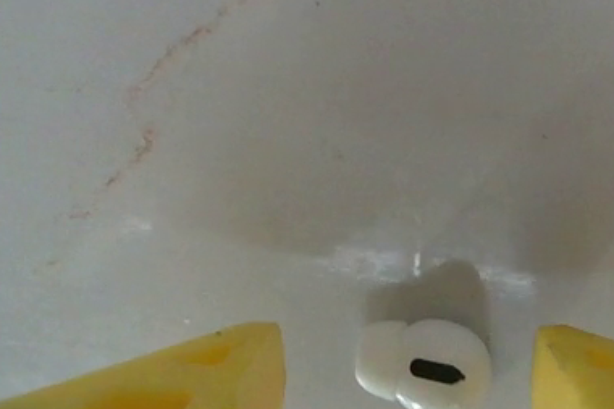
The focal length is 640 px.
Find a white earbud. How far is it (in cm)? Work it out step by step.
Position in the image: (428, 364)
Edges: (395, 400), (483, 343)
Span in the image = √((483 − 395)² + (400 − 343)²) = 105 px
Actual span ≈ 1.7 cm
Distance = focal length × actual span / span in the image = 640 × 1.7 / 105 = 10.4 cm
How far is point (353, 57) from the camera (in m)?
0.09
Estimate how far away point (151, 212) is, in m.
0.11
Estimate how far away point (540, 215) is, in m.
0.10
